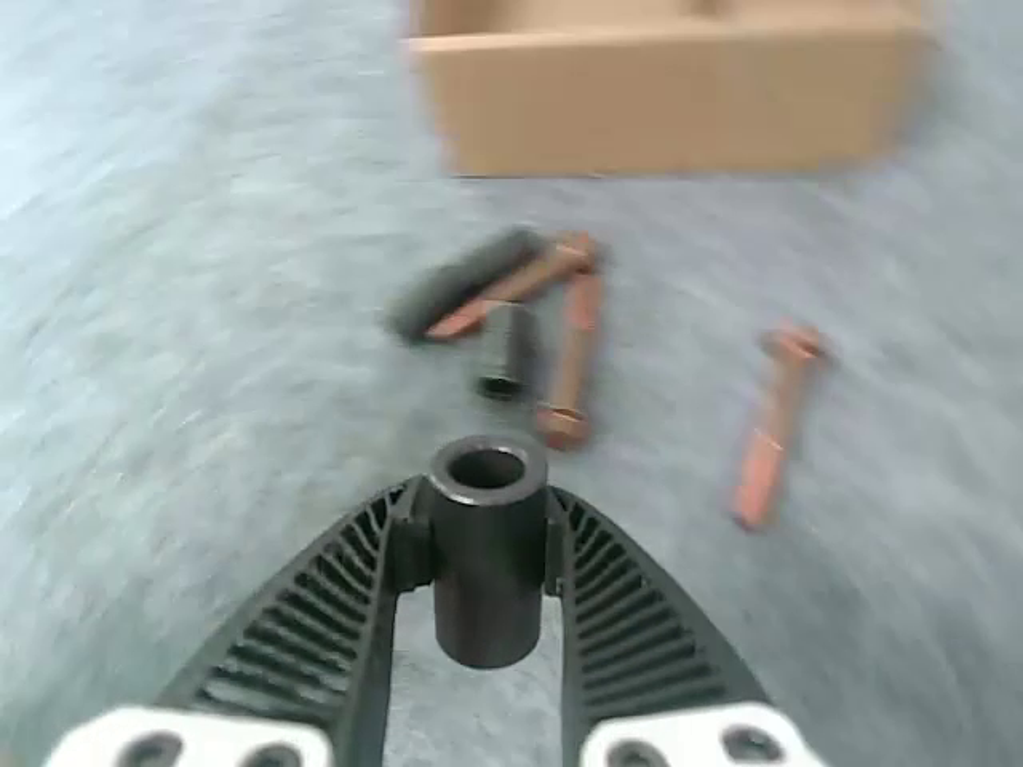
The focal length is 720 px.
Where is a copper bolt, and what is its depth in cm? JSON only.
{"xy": [573, 254], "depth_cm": 28.7}
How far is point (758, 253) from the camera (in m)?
0.292
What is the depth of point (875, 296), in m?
0.275
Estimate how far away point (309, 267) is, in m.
0.320
